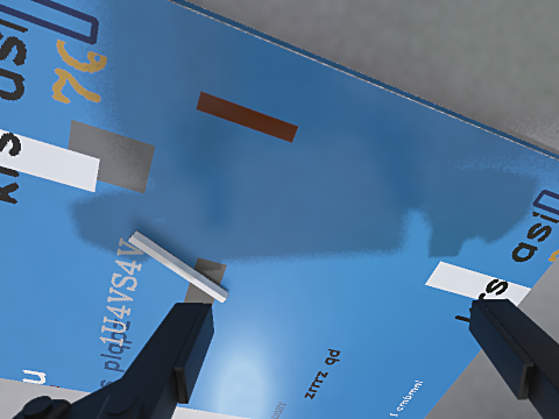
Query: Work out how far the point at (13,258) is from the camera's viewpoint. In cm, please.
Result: 13.6 centimetres
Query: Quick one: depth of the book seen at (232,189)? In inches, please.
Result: 4.9 inches
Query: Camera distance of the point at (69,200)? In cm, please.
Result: 12.6 centimetres
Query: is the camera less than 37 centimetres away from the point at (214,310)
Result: yes
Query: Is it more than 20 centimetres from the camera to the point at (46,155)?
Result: no
